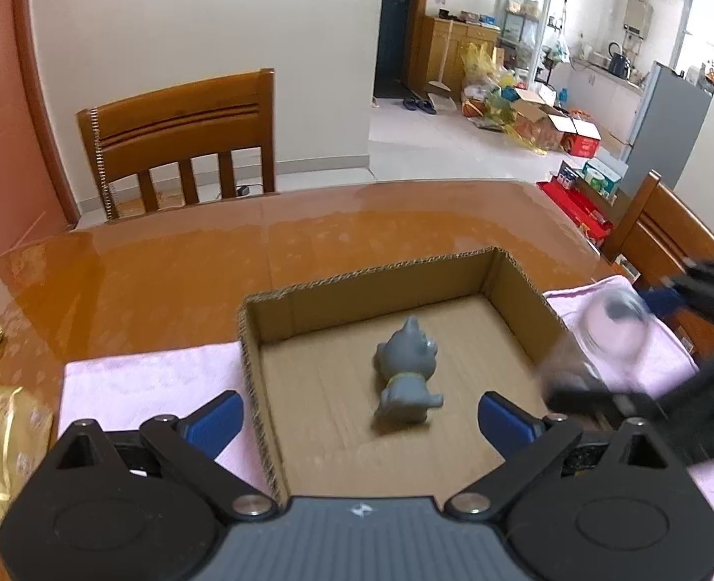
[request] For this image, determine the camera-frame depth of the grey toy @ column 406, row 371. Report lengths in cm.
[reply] About 27.0 centimeters.
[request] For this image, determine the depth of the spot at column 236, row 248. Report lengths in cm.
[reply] About 43.3 centimeters.
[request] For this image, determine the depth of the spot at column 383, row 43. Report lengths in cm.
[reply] About 326.4 centimeters.
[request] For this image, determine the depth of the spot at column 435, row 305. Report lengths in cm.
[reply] About 37.4 centimeters.
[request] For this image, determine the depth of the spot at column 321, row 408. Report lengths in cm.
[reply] About 28.8 centimeters.
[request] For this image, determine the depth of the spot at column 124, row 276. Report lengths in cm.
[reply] About 38.9 centimeters.
